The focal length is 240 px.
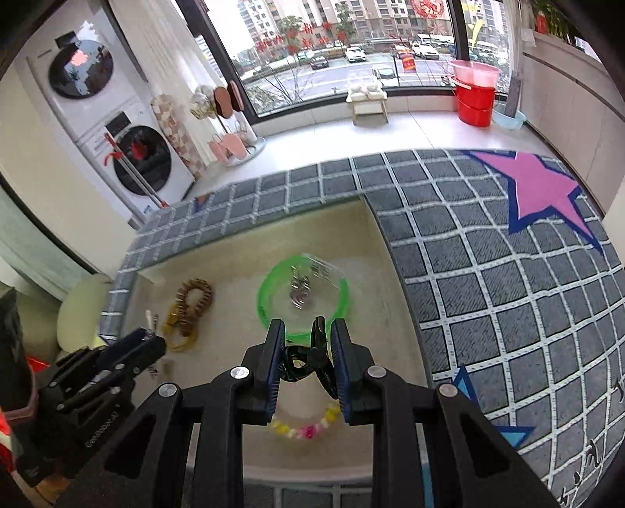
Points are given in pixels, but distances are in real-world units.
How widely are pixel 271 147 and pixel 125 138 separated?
1043 millimetres

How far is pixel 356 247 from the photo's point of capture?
21.0 centimetres

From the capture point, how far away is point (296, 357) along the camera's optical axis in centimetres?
11.3

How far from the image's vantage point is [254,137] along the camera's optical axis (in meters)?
1.679

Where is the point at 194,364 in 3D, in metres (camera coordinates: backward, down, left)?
(-0.190, 0.089, 0.102)

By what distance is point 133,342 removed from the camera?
0.153 m

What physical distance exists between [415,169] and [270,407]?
27.9cm

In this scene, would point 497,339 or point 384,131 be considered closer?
point 497,339

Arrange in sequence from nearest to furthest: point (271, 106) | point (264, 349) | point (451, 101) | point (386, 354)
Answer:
point (264, 349)
point (386, 354)
point (451, 101)
point (271, 106)

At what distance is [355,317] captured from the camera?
0.176m

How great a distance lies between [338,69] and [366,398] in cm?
193.1

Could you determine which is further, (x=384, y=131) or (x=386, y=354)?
(x=384, y=131)

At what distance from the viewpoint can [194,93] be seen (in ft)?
3.867

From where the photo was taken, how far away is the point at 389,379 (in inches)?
2.85

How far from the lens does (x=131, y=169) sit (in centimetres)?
87.0

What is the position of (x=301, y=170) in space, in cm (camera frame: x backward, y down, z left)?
(-30.3, -12.8, 0.6)

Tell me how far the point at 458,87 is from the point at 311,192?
166.7 centimetres

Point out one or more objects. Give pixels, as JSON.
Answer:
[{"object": "green translucent bangle", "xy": [344, 297]}, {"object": "pink-yellow beaded bracelet", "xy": [309, 430]}]
